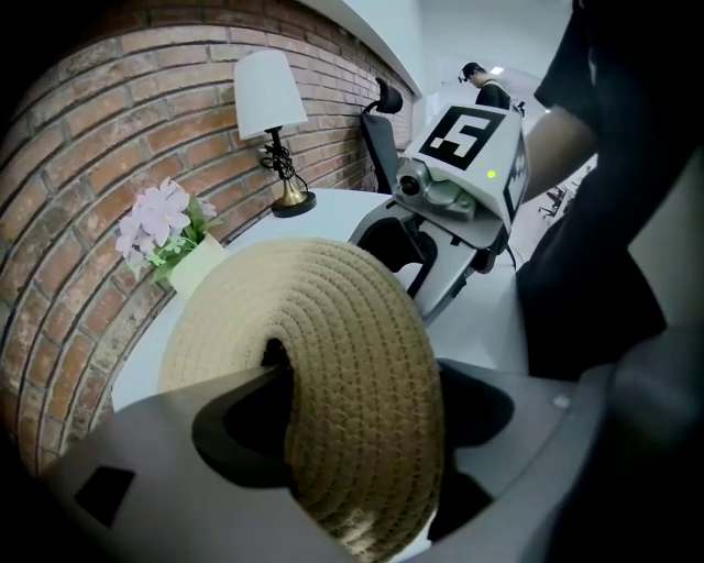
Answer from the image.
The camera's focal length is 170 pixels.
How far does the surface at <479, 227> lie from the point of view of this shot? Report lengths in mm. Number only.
97

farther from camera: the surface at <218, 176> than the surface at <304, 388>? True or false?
True

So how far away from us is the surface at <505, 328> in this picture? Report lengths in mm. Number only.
183

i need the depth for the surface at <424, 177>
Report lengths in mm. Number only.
109

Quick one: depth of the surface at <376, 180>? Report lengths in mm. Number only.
1176

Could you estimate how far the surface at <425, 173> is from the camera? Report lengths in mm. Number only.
108

